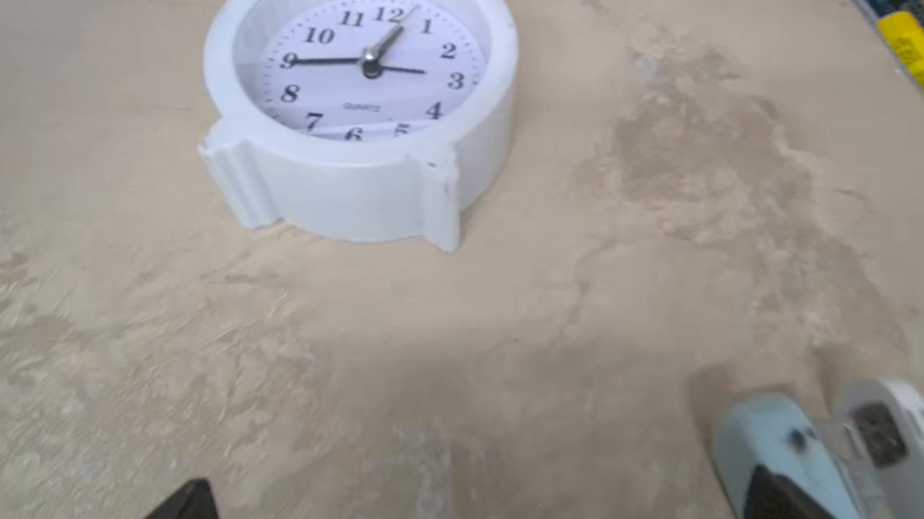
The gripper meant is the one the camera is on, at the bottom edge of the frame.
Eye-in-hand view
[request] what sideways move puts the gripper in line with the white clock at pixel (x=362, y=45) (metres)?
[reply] Left by 0.05 m.
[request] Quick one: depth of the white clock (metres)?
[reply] 0.21 m.
